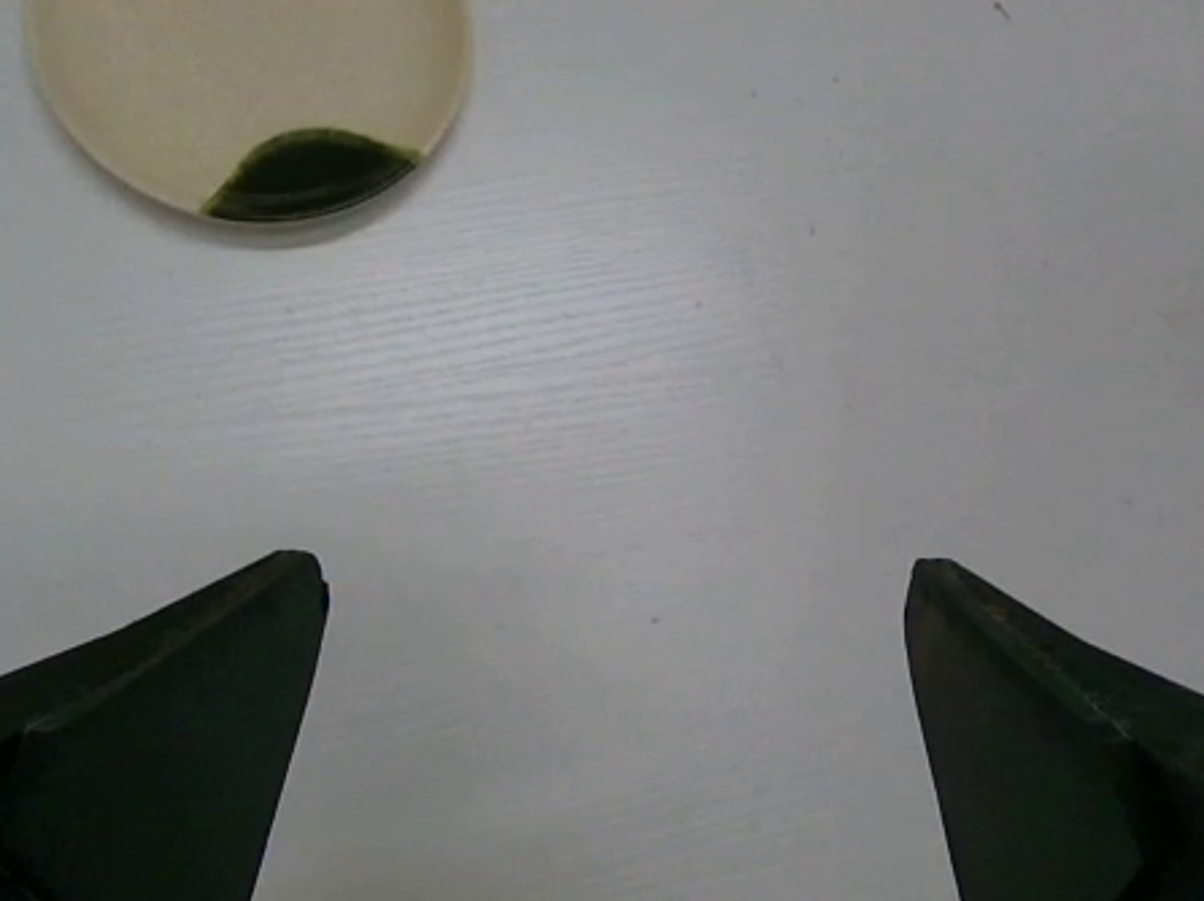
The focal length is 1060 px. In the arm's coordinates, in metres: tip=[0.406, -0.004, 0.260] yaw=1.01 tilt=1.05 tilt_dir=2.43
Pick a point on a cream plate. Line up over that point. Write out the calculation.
Cream plate: pixel (249, 33)
Spot straight below the gripper: (472, 600)
Offset right in the picture ~ -0.087 m
Offset up in the picture ~ 0.204 m
Picture right, in the arm's axes = (cos(yaw), sin(yaw)) = (cos(1.01), sin(1.01)) = (0.532, 0.847)
Picture up, in the arm's axes = (-sin(yaw), cos(yaw)) = (-0.847, 0.532)
Move = offset right * picture right + offset up * picture up = -0.087 * (0.532, 0.847) + 0.204 * (-0.847, 0.532) = (-0.219, 0.035) m
Goal = tip + move = (0.406, -0.004) + (-0.219, 0.035) = (0.187, 0.031) m
Distance to move = sqrt((-0.219)**2 + 0.035**2) = 0.222 m
Already lined up (within 0.02 m)? 0.222 >= 0.02, so no
